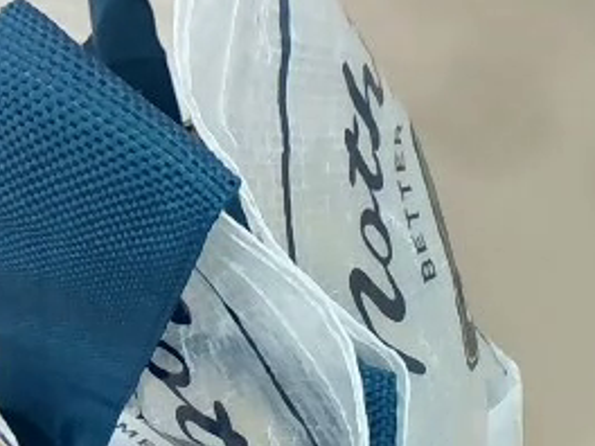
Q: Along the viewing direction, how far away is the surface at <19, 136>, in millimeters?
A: 96mm
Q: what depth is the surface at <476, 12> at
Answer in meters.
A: 0.407m
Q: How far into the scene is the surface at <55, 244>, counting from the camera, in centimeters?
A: 10.5cm
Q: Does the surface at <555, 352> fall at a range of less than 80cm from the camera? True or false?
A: true
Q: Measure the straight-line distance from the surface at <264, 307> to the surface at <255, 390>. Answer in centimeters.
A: 2.2cm
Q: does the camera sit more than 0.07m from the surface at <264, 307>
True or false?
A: true
